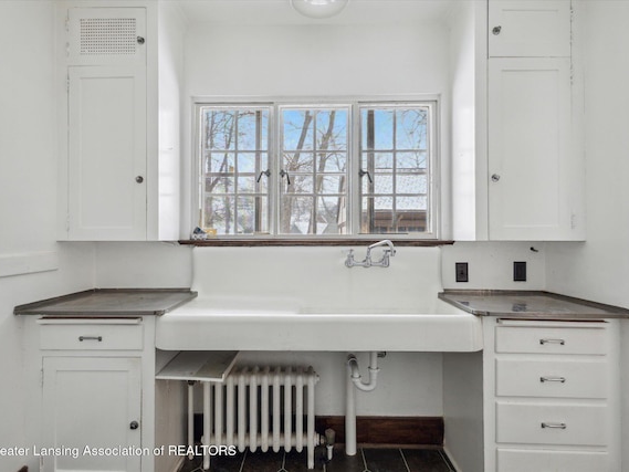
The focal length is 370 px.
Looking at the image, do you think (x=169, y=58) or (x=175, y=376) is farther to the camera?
(x=169, y=58)

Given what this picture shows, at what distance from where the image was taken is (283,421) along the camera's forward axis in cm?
212

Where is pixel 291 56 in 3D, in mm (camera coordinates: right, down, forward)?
(-138, -1055, 2204)

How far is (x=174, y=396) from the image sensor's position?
6.14 feet

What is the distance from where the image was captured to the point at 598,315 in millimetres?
1583

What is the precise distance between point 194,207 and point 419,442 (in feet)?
6.19

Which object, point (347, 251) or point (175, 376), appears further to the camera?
point (347, 251)

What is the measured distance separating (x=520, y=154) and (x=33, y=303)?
94.5 inches

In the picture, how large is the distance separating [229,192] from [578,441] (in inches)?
81.6

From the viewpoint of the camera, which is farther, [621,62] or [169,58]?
[169,58]

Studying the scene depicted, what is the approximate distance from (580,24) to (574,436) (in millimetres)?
1895

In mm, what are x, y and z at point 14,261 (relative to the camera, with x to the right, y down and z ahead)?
(-1281, 109, 1566)

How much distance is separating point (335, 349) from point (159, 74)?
1.58 m

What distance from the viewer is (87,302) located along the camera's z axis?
177 cm

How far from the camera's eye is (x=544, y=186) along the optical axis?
6.13ft

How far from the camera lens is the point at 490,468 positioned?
1599 mm

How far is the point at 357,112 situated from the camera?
2.25 metres

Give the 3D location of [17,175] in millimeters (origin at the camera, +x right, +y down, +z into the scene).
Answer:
(-1298, -265, 1598)

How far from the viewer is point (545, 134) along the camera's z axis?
186cm

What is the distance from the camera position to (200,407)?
7.14ft

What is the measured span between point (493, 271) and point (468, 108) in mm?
911
